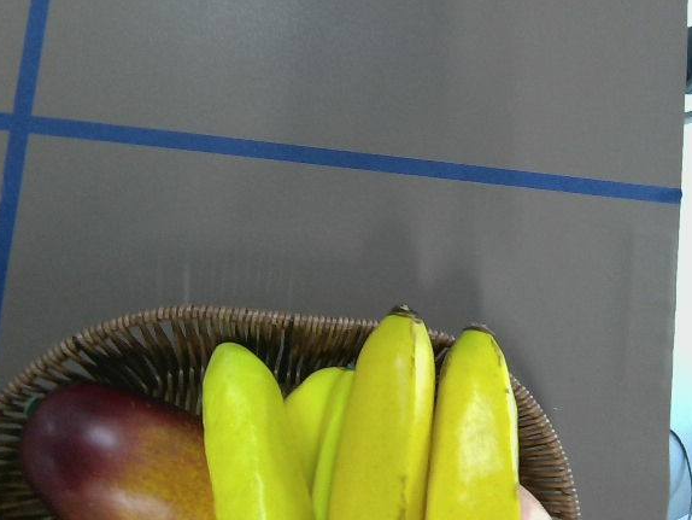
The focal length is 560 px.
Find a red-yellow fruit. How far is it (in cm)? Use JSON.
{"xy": [91, 449], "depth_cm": 24.4}
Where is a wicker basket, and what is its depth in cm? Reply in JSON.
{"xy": [146, 339], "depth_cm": 28.3}
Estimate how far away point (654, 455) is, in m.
0.349
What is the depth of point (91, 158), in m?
0.315
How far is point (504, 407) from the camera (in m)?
0.237
